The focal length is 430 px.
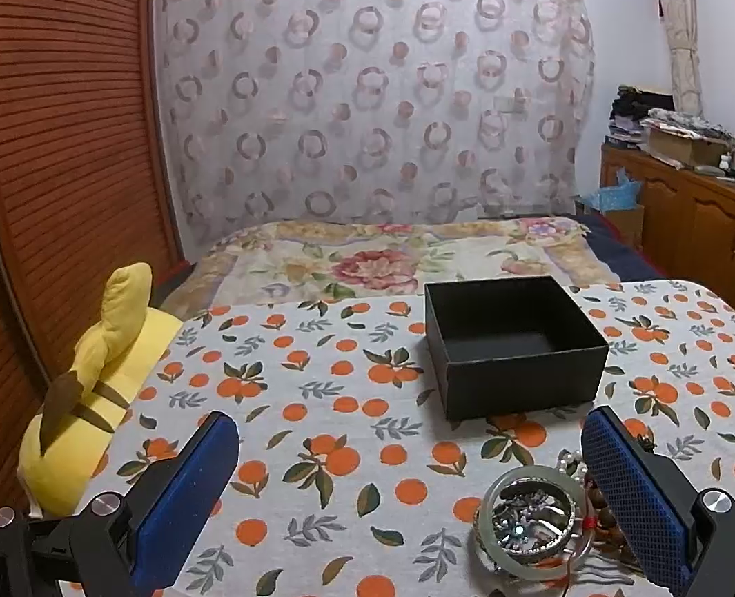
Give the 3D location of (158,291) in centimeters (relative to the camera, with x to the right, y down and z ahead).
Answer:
(-61.1, -1.8, 113.1)

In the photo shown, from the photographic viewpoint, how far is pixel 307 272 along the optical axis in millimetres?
1263

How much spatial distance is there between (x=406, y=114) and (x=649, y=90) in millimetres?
1359

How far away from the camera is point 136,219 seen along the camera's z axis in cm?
108.5

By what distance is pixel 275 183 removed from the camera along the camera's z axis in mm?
2184

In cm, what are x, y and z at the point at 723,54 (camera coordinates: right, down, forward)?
(173.5, -123.6, 127.8)

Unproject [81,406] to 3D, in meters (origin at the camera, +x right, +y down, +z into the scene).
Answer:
(-0.386, 0.143, 0.460)

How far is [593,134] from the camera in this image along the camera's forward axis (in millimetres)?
2050

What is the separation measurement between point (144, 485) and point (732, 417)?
40.8 cm

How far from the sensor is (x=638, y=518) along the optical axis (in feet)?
0.23

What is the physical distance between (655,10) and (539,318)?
8.530ft

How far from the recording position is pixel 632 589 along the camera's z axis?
0.537 ft

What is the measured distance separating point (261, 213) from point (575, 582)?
2.28 metres

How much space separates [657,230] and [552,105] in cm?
87.2

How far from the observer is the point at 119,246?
0.99 metres

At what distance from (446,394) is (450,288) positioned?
4.94 inches

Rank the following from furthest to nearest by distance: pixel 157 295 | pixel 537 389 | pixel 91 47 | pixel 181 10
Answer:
pixel 181 10 → pixel 157 295 → pixel 91 47 → pixel 537 389

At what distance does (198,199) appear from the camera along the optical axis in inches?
87.10

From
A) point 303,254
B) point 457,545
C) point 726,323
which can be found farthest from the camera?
point 303,254

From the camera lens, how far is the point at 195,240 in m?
2.32

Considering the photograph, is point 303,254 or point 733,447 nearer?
point 733,447

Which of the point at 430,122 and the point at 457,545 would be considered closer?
the point at 457,545

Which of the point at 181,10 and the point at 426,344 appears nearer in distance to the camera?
the point at 426,344
